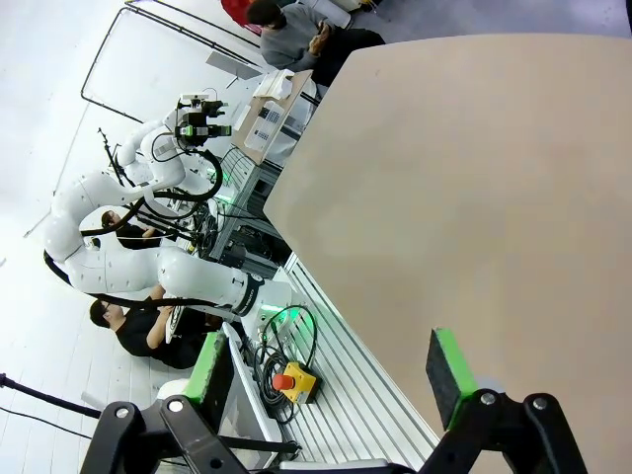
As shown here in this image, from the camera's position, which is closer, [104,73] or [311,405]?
[311,405]

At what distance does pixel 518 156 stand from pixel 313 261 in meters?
0.467

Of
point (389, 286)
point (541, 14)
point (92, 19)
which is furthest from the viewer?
point (92, 19)

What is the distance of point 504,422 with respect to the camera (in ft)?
0.295

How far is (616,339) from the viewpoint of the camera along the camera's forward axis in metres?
0.253

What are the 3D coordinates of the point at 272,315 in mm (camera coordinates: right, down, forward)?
(-132, 208, 1009)

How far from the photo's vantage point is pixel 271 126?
197.9 cm

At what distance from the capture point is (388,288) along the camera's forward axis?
552 millimetres

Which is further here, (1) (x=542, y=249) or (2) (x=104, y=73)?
(2) (x=104, y=73)

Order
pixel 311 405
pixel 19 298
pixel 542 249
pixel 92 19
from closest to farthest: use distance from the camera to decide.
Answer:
1. pixel 542 249
2. pixel 311 405
3. pixel 19 298
4. pixel 92 19

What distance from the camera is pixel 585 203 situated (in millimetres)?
329

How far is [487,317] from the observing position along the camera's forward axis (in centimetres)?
39.4

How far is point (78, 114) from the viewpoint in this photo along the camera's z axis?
2.958 m

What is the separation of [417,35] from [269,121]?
1.516 meters

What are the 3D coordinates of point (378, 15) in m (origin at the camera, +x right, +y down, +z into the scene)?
(0.641, -2.405, 3.206)

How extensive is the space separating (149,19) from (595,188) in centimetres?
391.0

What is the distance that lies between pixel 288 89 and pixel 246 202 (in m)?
0.732

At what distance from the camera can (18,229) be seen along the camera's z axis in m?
2.777

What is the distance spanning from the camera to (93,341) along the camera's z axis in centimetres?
256.7

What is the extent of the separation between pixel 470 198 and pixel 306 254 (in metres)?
0.411

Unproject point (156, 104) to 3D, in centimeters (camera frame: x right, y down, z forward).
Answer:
(-168.5, -145.2, 328.2)

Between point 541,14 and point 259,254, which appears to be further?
point 259,254

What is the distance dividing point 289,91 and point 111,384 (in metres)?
2.533
